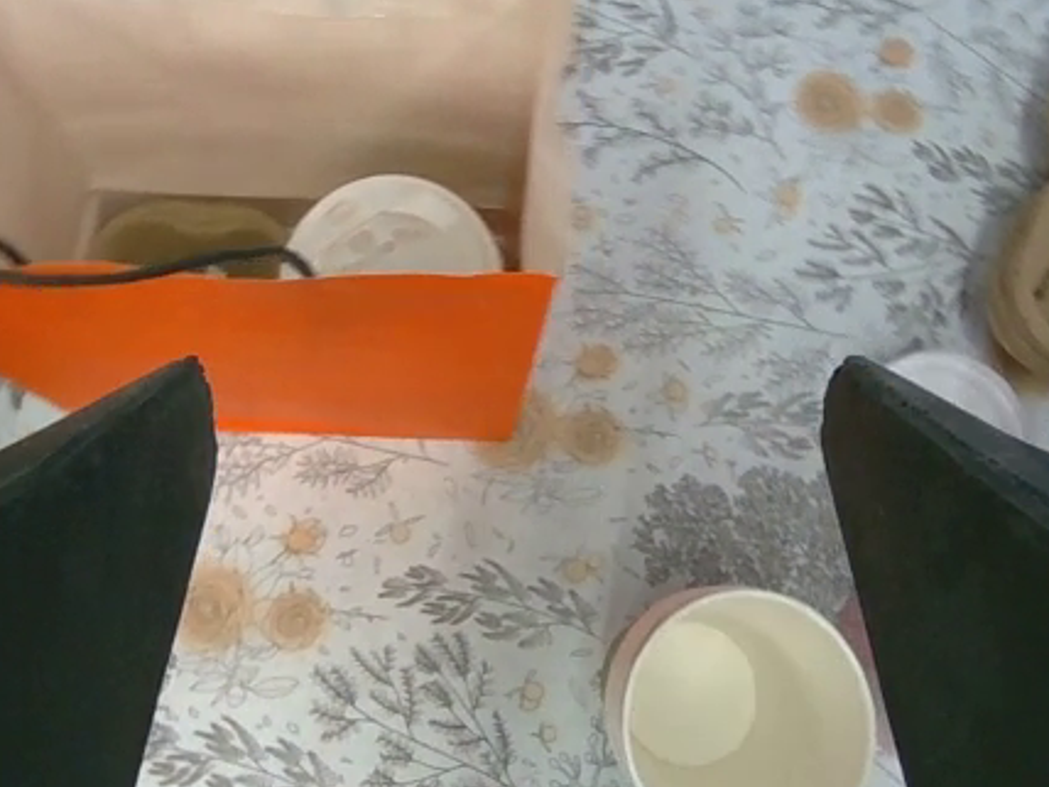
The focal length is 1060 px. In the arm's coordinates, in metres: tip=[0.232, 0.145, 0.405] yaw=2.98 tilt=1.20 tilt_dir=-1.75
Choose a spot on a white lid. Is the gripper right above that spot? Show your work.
White lid: pixel (393, 226)
Spot straight below the gripper: (482, 549)
Offset right in the image: about -0.039 m
Offset up in the image: about 0.117 m
Image right, in the arm's axes = (cos(yaw), sin(yaw)) = (cos(2.98), sin(2.98)) = (-0.987, 0.161)
Image up, in the arm's axes = (-sin(yaw), cos(yaw)) = (-0.161, -0.987)
Move = offset right * image right + offset up * image up = -0.039 * (-0.987, 0.161) + 0.117 * (-0.161, -0.987) = (0.020, -0.122) m
New position = tip + move = (0.232, 0.145) + (0.020, -0.122) = (0.252, 0.023) m
Length of the move = sqrt(0.020^2 + (-0.122)^2) = 0.124 m
Lined up (within 0.02 m)? 0.124 >= 0.02, so no
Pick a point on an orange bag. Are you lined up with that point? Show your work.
Orange bag: pixel (170, 57)
Spot straight below the gripper: (482, 549)
Offset right in the image: about -0.121 m
Offset up in the image: about 0.166 m
Image right, in the arm's axes = (cos(yaw), sin(yaw)) = (cos(2.98), sin(2.98)) = (-0.987, 0.161)
Image up, in the arm's axes = (-sin(yaw), cos(yaw)) = (-0.161, -0.987)
Move = offset right * image right + offset up * image up = -0.121 * (-0.987, 0.161) + 0.166 * (-0.161, -0.987) = (0.093, -0.183) m
New position = tip + move = (0.232, 0.145) + (0.093, -0.183) = (0.325, -0.038) m
Length of the move = sqrt(0.093^2 + (-0.183)^2) = 0.205 m
Lined up (within 0.02 m)? 0.205 >= 0.02, so no
